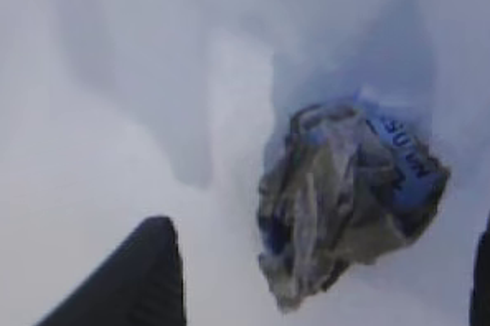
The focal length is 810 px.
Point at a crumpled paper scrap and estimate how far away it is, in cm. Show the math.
Pixel: (343, 200)
Edges: (260, 230), (424, 138)
Apparent size = √((424 − 260)² + (230 − 138)²) = 188 px
Physical size ≈ 3.0 cm
Distance = focal length × physical size ÷ apparent size = 810 × 3.0 ÷ 188 = 12.9 cm
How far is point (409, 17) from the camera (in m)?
0.127
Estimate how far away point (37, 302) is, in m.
0.156
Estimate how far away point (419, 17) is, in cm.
12.6
